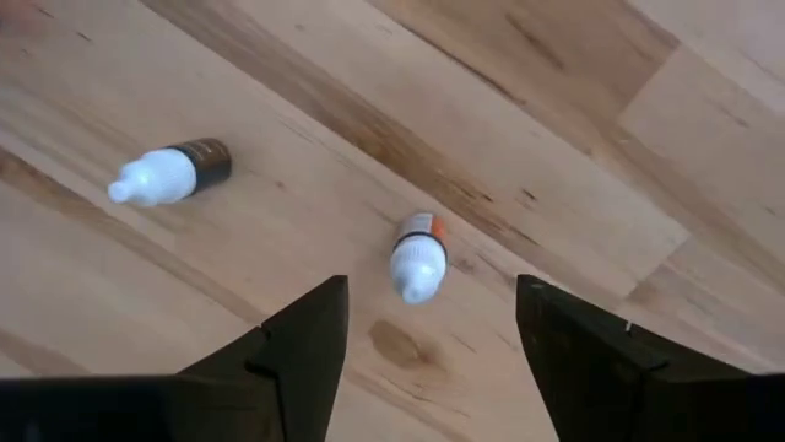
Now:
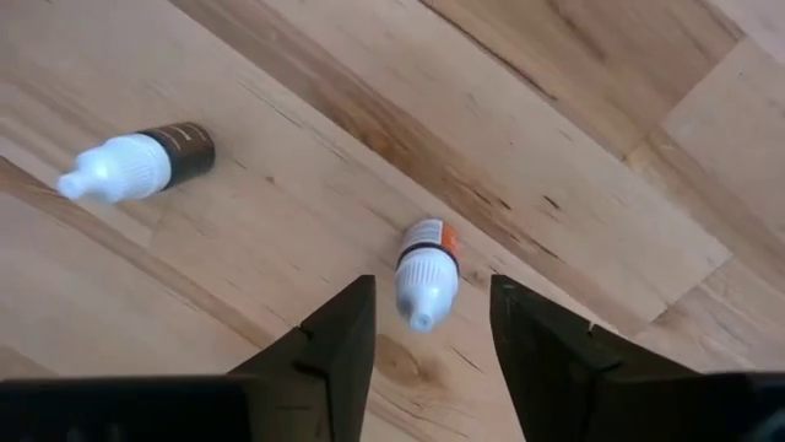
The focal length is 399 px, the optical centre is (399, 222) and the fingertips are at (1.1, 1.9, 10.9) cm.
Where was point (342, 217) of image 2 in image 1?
[344, 216]
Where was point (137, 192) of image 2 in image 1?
[170, 197]
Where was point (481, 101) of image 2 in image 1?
[460, 109]
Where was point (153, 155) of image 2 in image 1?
[182, 165]
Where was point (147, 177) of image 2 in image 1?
[178, 183]
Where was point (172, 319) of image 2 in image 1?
[195, 317]
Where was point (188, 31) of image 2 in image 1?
[207, 60]
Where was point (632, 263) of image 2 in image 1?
[603, 245]
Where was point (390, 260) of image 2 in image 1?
[387, 252]
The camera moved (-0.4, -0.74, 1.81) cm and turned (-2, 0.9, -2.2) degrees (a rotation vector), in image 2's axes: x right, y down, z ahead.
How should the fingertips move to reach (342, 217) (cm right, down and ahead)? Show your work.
In image 1: (344, 216)
Lens distortion: small
With the camera's turn undone = (344, 216) rotated by (2, -0.9, 2.2) degrees = (338, 200)
Shift in y = 200 - 217 = -17 px
Pixels from centre = 200 - 222 = -22 px
Depth = (focal length · move down - pixels from centre · move ahead) / shift = (399 · (-0.74) - (-22) · 1.81) / (-17) = (-295.26 - (-39.82)) / (-17) = -255.44 / (-17) = 15.0 cm
Right of the camera = (x - centre x) · depth / focal length = (342 - 399) · 15.0 / 399 = -2.1 cm
Down from the camera = (y - centre y) · depth / focal length = (217 - 222) · 15.0 / 399 = -0.2 cm
From the fingertips = (right, down, depth) - fingertips = (-2.1, -0.2, 15.0) - (1.1, 1.9, 10.9) = (-3.2, -2.1, 4.1) cm
Between the fingers? no
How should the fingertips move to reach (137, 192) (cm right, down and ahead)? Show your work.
In image 1: (170, 197)
Lens distortion: small
With the camera's turn undone = (170, 197) rotated by (2, -0.9, 2.2) degrees = (162, 174)
Shift in x = 162 - 137 = 25 px
Pixels from centre = 162 - 399 = -237 px
Depth = (focal length · move right - pixels from centre · move ahead) / shift = (399 · (-0.4) - (-237) · 1.81) / 25 = (-159.6 - (-428.97)) / 25 = 269.37 / 25 = 10.8 cm
Right of the camera = (x - centre x) · depth / focal length = (137 - 399) · 10.8 / 399 = -7.1 cm
Down from the camera = (y - centre y) · depth / focal length = (192 - 222) · 10.8 / 399 = -0.8 cm
From the fingertips = (right, down, depth) - fingertips = (-7.1, -0.8, 10.8) - (1.1, 1.9, 10.9) = (-8.2, -2.7, -0.1) cm
Between the fingers? no
